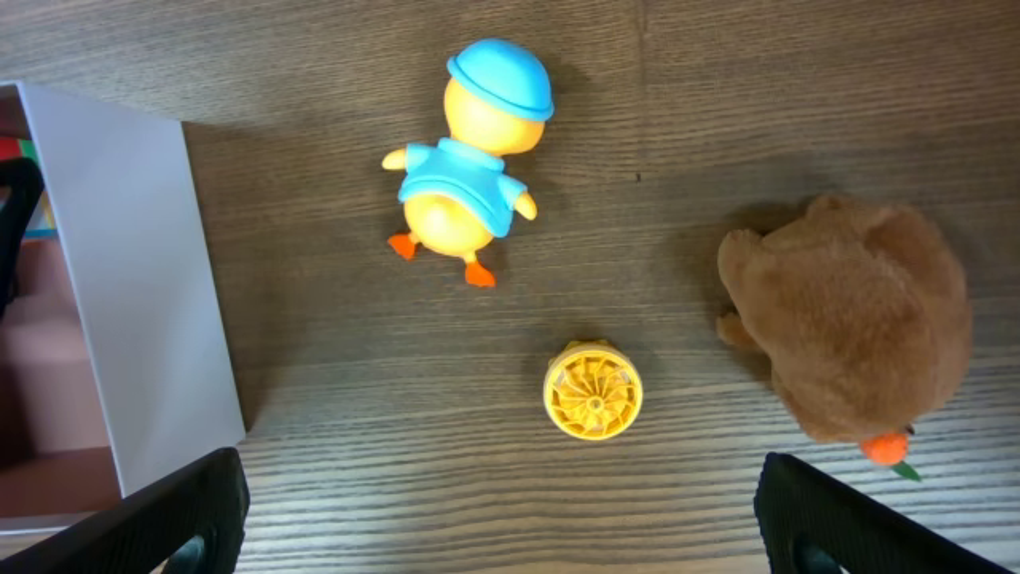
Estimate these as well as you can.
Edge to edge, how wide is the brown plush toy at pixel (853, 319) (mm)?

My estimate is 95 millimeters.

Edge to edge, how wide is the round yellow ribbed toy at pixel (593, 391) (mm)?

My estimate is 51 millimeters.

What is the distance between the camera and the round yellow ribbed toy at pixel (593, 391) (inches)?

About 10.5 inches.

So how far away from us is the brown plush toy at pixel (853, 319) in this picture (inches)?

7.8 inches from the camera.

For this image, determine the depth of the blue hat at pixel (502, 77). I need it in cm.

23.0 centimeters.

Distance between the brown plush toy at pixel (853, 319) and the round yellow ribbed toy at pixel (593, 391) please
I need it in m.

My estimate is 0.120 meters.

